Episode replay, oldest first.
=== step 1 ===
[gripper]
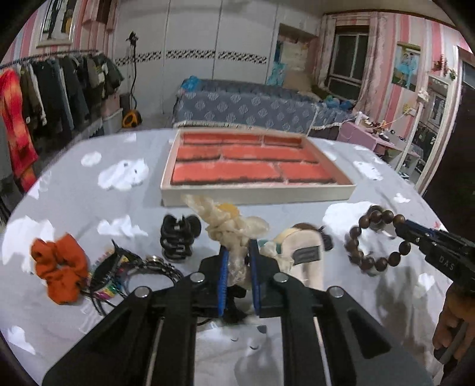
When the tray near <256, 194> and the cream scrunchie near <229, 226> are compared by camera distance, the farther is the tray.
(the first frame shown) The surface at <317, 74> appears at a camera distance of 2.68 m.
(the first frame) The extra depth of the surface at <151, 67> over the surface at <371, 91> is 0.75 m.
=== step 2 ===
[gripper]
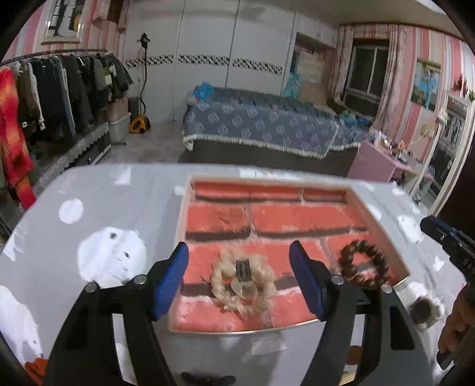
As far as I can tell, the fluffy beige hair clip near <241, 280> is 0.18 m from the camera.
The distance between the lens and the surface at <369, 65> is 1.87 m.
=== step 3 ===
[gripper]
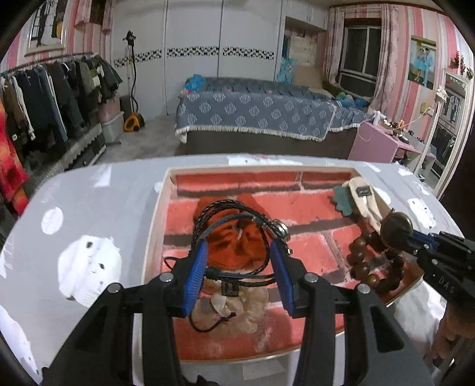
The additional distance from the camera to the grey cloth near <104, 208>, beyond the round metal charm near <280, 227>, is 0.08 m.
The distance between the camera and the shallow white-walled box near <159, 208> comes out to 0.20 m.
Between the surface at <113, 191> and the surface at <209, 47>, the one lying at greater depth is the surface at <209, 47>.
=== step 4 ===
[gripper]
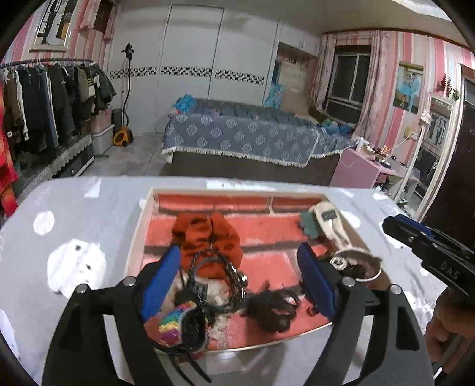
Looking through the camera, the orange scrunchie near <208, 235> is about 0.21 m away.
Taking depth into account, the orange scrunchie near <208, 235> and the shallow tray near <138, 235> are 0.09 m apart.
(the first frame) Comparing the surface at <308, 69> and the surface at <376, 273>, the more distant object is the surface at <308, 69>.
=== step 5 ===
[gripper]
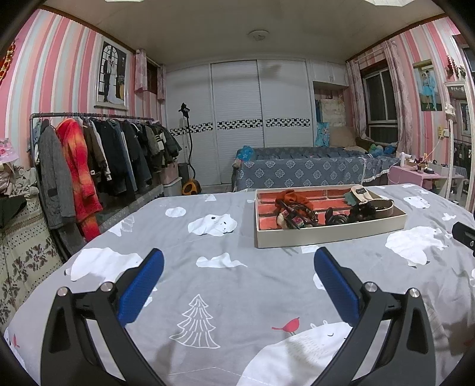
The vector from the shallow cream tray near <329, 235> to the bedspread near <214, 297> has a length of 0.21 m.
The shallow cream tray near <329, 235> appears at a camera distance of 0.28 m.
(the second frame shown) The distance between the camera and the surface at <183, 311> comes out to 0.15 m.
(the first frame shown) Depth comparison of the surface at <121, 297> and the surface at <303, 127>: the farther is the surface at <303, 127>.
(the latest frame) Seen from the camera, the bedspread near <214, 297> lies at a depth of 0.20 m.
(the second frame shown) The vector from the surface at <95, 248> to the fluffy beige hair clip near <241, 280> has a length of 0.19 m.
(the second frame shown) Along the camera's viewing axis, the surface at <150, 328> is 0.05 m out.
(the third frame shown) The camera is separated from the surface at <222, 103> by 1.16 m.
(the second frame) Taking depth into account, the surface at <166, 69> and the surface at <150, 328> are 3.43 m apart.
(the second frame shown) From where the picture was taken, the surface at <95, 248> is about 0.18 m away.
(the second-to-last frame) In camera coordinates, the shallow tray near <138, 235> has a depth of 0.20 m.
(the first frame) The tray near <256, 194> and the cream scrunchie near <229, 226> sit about 0.15 m from each other.
